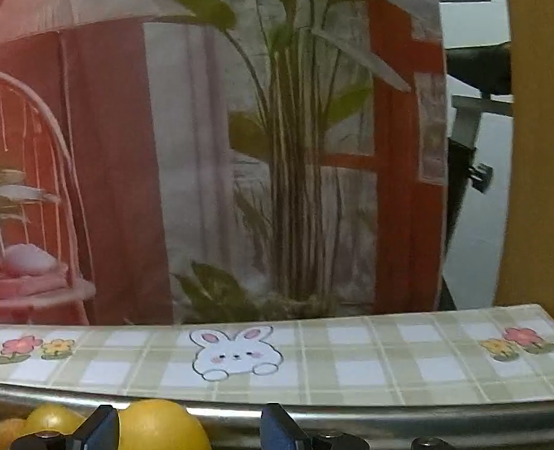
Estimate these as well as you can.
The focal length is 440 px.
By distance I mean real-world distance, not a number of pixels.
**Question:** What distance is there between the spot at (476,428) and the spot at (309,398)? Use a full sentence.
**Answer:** The actual distance between the spot at (476,428) and the spot at (309,398) is close to 12.4 cm.

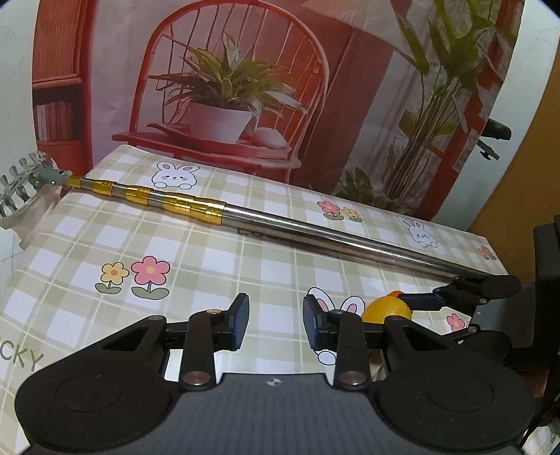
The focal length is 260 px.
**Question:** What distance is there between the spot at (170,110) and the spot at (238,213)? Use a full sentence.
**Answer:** The actual distance between the spot at (170,110) and the spot at (238,213) is close to 35.2 cm.

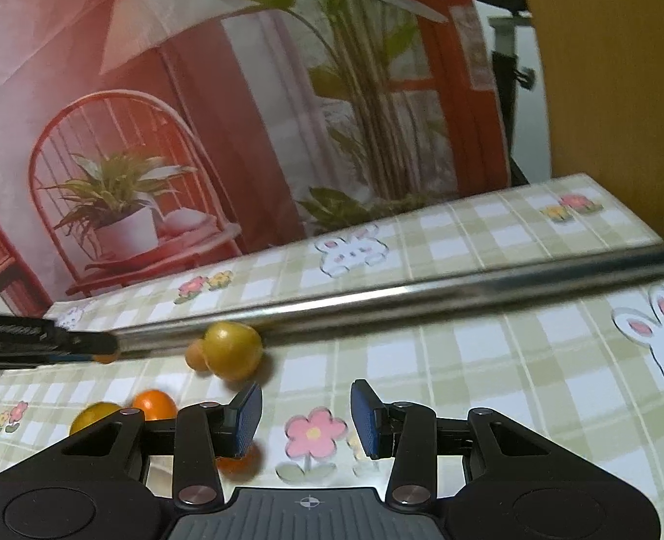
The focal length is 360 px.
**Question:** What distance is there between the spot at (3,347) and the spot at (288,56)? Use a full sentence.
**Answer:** The actual distance between the spot at (3,347) and the spot at (288,56) is close to 55.1 cm.

